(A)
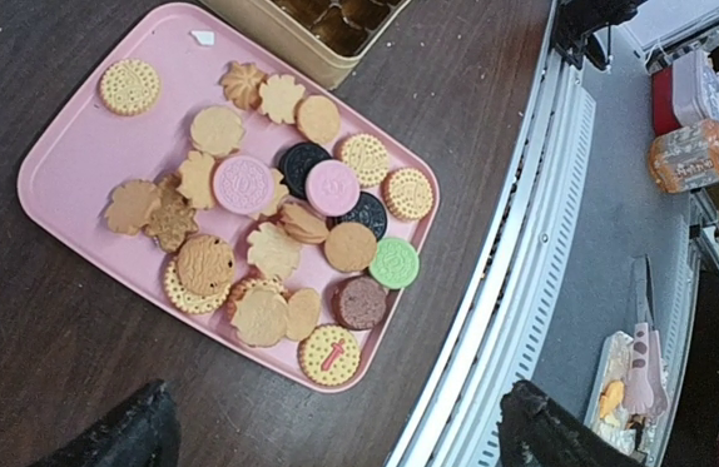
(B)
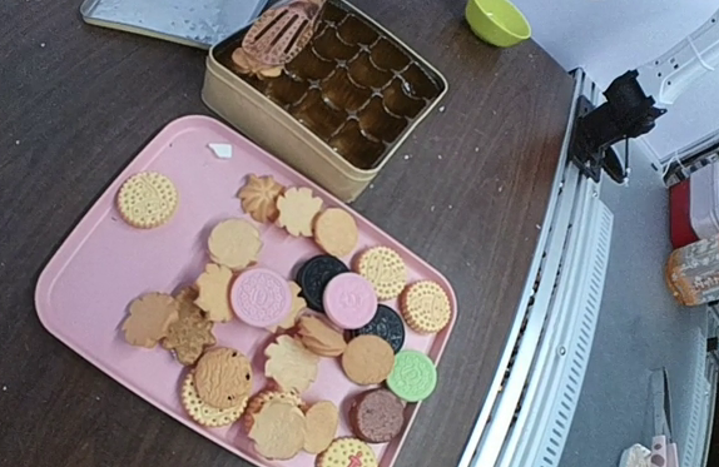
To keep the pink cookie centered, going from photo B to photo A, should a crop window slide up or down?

up

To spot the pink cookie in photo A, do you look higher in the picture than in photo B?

yes

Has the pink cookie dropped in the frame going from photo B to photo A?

no

